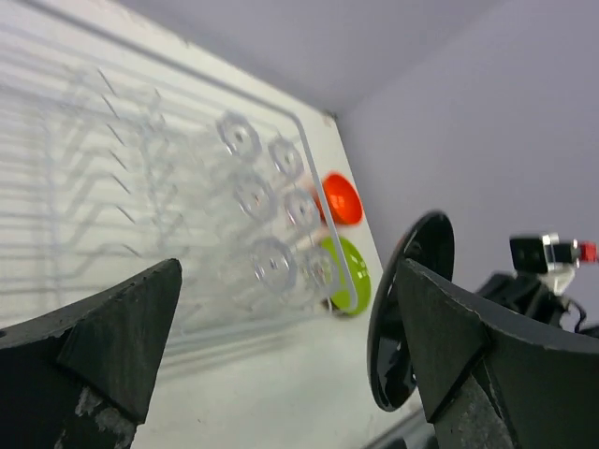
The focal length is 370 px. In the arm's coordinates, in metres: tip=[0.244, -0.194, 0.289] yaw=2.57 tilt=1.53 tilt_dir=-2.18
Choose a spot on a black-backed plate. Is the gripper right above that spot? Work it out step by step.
Black-backed plate: pixel (427, 243)
Where the gripper would land: (49, 401)
Error right in the image ≈ 0.124 m
Error up in the image ≈ 0.080 m
Image right, in the arm's axes = (cos(yaw), sin(yaw)) = (cos(2.57), sin(2.57)) = (-0.841, 0.541)
Image up, in the arm's axes = (-sin(yaw), cos(yaw)) = (-0.541, -0.841)
Move = error right × image right + error up × image up = 0.124 × (-0.841, 0.541) + 0.080 × (-0.541, -0.841) = (-0.148, 0.000) m
Target = tip + move = (0.244, -0.194) + (-0.148, 0.000) = (0.096, -0.194) m
Length of the move = √((-0.148)² + 0.000²) = 0.148 m
Lined up (within 0.02 m)? 0.148 ≥ 0.02, so no
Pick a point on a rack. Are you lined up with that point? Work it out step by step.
Rack: pixel (132, 168)
Where the gripper would land: (49, 401)
Error right in the image ≈ -0.013 m, ignoring height (the point only appears right of the landing spot because of the viewpoint)
Error up in the image ≈ 0.260 m
Image right, in the arm's axes = (cos(yaw), sin(yaw)) = (cos(2.57), sin(2.57)) = (-0.841, 0.541)
Image up, in the arm's axes = (-sin(yaw), cos(yaw)) = (-0.541, -0.841)
Move = error right × image right + error up × image up = -0.013 × (-0.841, 0.541) + 0.260 × (-0.541, -0.841) = (-0.130, -0.226) m
Target = tip + move = (0.244, -0.194) + (-0.130, -0.226) = (0.114, -0.420) m
Length of the move = √((-0.130)² + (-0.226)²) = 0.261 m
Lined up (within 0.02 m)? 0.261 ≥ 0.02, so no
